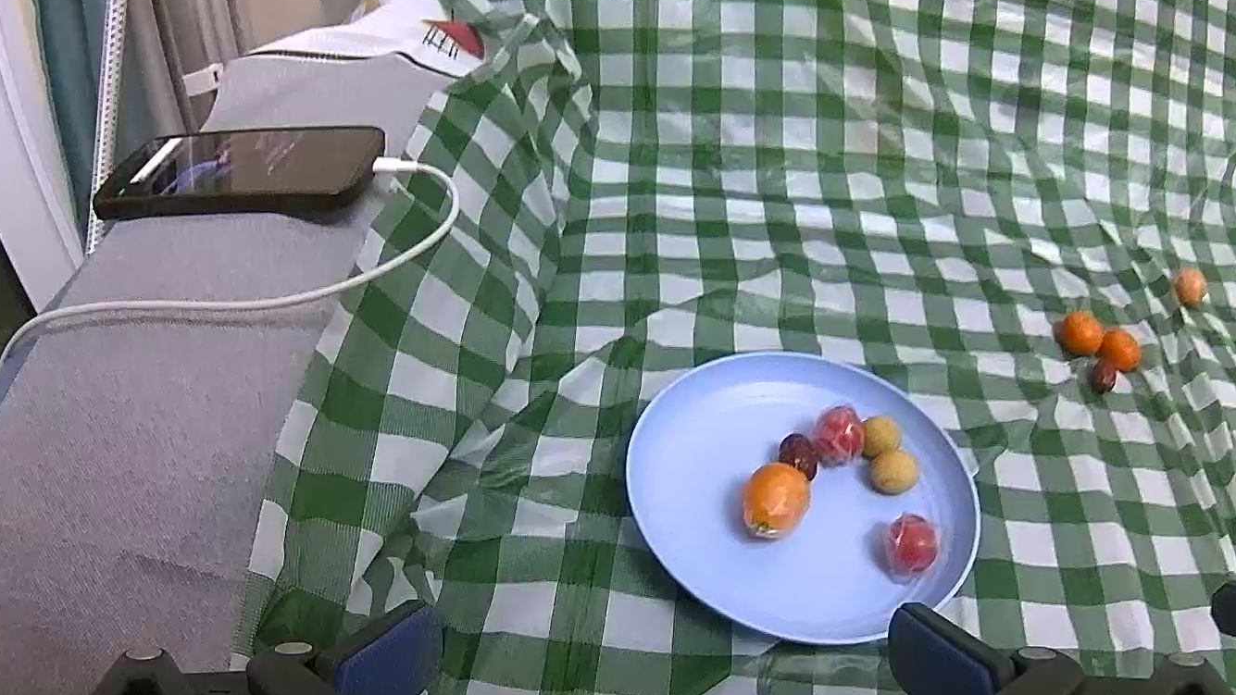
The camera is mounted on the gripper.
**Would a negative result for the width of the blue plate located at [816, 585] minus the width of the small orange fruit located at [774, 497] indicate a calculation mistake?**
Yes.

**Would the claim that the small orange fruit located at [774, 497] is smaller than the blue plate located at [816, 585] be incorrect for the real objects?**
No.

